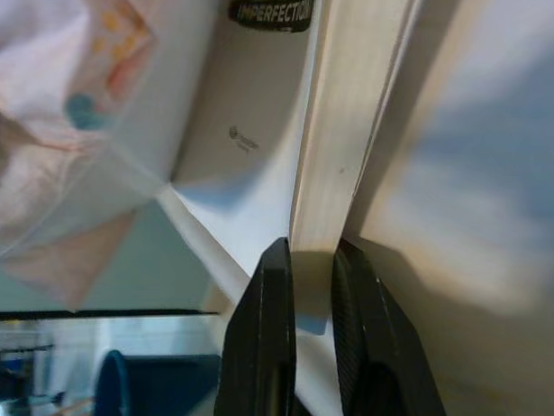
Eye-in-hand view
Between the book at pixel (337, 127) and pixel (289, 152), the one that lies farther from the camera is pixel (289, 152).
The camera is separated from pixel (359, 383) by 2.8 inches.
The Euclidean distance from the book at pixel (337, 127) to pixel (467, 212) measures 1.4 inches.
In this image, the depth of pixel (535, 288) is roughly 2.9 inches.
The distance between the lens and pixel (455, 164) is 3.2 inches.
